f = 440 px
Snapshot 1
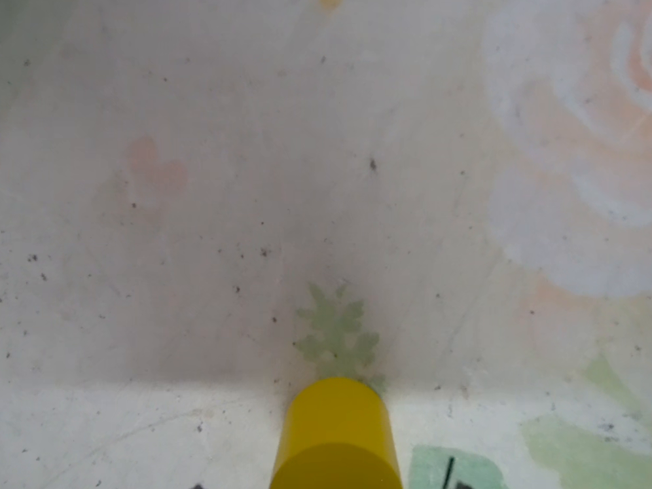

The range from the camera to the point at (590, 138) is 110 millimeters.
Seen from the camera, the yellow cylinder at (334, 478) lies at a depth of 92 millimeters.
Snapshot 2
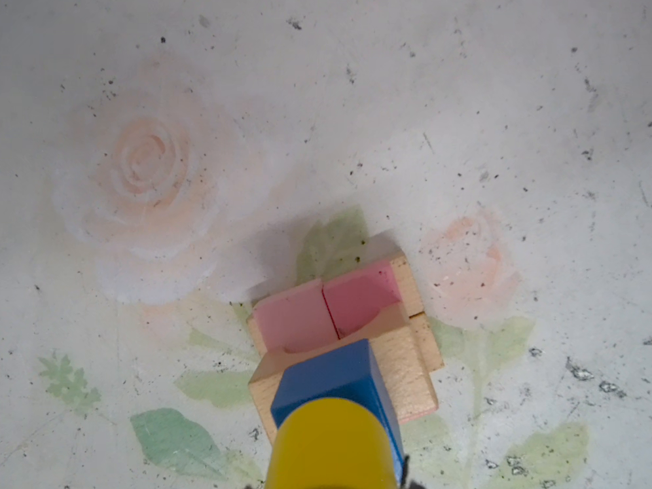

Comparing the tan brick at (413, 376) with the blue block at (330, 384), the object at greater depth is the tan brick.
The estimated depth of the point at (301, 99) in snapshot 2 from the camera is 195 millimeters.
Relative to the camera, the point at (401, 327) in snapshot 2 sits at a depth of 143 millimeters.
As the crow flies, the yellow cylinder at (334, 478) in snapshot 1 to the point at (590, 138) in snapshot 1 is 98 millimeters.
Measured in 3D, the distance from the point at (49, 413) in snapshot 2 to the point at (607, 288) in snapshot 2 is 273 millimeters.
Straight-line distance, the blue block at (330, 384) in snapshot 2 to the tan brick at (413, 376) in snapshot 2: 38 millimeters.
